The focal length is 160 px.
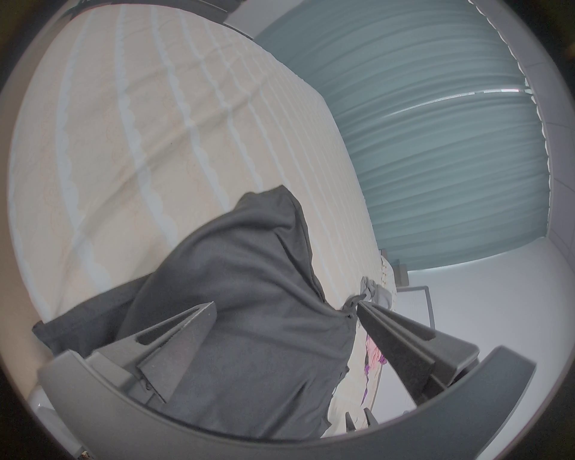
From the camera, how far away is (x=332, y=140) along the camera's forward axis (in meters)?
0.728

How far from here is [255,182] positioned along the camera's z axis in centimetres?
23.2

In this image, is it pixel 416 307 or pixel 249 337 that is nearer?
pixel 249 337

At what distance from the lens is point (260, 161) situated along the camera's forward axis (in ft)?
0.816

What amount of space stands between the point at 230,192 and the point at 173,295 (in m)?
0.137

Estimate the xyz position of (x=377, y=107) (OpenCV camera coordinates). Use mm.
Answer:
(798, -1074, 1014)

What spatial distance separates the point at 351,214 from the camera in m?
0.676

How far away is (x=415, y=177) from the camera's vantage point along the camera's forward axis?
113.5 centimetres

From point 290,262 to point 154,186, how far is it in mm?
215

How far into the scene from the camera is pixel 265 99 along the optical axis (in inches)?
11.82

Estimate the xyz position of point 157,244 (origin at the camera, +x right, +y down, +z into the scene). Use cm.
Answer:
(-11.7, 1.3, 11.6)

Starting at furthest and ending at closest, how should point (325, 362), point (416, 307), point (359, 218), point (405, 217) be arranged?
1. point (405, 217)
2. point (416, 307)
3. point (359, 218)
4. point (325, 362)

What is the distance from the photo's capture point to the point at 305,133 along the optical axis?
0.432m

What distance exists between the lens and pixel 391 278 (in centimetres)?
114.7

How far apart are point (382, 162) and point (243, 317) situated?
5.259ft

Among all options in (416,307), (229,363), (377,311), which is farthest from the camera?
(416,307)

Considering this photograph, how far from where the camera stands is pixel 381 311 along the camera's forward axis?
7.0 cm

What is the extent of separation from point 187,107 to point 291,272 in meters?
0.291

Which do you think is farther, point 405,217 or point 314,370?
point 405,217

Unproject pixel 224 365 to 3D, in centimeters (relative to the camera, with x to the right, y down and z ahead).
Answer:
(-6.9, 15.0, 13.1)

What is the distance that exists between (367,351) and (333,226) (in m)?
0.668

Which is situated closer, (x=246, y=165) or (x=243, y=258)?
(x=243, y=258)

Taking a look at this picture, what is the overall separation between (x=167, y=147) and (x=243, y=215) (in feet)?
0.387
